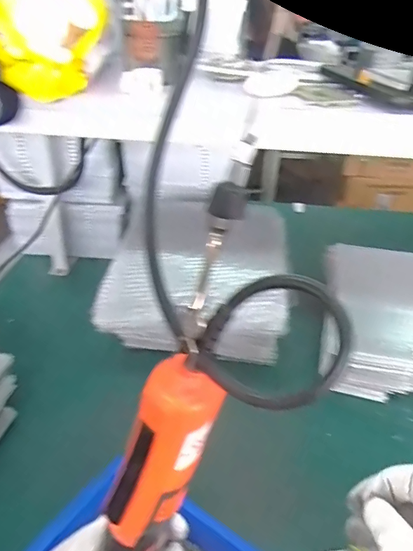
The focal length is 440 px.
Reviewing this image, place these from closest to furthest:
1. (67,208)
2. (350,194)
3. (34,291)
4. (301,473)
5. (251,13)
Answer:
(301,473) → (67,208) → (34,291) → (251,13) → (350,194)

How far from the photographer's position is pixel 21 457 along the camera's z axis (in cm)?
78.7

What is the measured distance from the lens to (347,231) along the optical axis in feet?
4.095

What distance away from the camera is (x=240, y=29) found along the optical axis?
0.797 metres

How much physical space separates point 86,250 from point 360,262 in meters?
0.585

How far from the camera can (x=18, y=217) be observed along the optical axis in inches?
38.86

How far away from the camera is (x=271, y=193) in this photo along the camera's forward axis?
2.620 meters

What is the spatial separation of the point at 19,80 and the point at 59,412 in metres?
0.572

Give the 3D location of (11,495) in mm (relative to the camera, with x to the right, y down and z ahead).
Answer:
(-349, 393, 788)

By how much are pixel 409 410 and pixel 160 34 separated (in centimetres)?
66.0

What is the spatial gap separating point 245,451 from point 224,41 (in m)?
0.707

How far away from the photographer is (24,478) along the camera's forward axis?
0.796 m

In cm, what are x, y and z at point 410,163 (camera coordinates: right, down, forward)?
(112.3, -61.6, 241.7)

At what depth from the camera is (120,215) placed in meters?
0.965

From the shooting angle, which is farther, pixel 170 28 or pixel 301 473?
pixel 301 473

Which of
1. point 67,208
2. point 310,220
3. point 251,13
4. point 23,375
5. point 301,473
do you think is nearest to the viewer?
point 301,473

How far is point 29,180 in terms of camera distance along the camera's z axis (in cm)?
91.8

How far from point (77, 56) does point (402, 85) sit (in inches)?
15.31

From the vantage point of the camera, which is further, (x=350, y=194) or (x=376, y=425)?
(x=350, y=194)

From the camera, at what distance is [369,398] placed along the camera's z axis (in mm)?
721

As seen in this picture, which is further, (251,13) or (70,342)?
(251,13)

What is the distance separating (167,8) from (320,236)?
0.891 m

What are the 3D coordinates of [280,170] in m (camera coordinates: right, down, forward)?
(0.437, -0.623, 2.589)
